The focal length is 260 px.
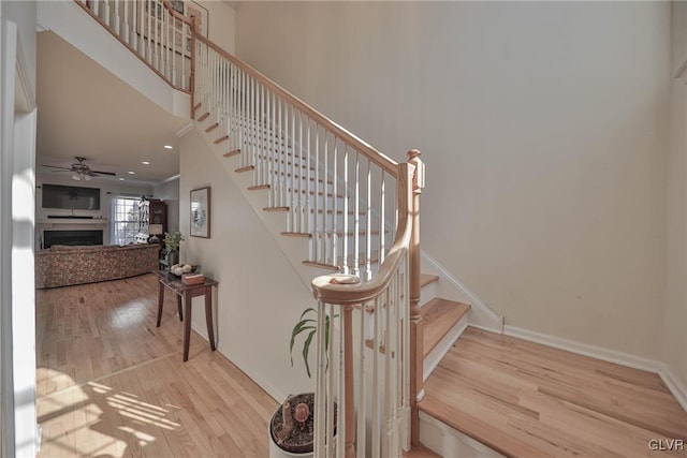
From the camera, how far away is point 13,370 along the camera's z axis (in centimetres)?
131

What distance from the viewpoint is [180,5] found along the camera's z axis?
4.23 m

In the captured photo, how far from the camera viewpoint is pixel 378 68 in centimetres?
257

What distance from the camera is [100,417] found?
5.88ft

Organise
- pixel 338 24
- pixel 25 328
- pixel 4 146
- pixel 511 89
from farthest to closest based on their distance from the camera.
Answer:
pixel 338 24 → pixel 511 89 → pixel 25 328 → pixel 4 146

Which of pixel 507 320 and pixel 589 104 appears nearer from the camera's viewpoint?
pixel 589 104

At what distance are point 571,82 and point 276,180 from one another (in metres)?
2.13

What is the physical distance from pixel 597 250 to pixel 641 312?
40 cm

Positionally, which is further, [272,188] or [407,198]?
[272,188]

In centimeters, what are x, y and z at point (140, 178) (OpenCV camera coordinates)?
(-572, -142, 719)

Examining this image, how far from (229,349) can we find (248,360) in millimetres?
369

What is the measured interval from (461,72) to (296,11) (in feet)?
8.73

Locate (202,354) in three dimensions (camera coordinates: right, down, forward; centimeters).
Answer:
(-145, 129, 263)

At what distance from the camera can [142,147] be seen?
4.12m

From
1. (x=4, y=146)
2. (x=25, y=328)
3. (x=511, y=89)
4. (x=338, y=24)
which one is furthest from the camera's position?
(x=338, y=24)

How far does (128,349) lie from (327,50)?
398 cm

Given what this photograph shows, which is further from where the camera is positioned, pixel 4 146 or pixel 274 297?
pixel 274 297

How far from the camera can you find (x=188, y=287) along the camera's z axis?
2.54 meters

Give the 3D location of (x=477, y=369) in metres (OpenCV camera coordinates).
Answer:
(0.77, 0.81, 1.48)

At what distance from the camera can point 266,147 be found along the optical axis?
6.98 feet

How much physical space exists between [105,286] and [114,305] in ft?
4.84

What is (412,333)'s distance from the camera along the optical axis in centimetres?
123

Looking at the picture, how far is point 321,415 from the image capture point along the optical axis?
0.82 m
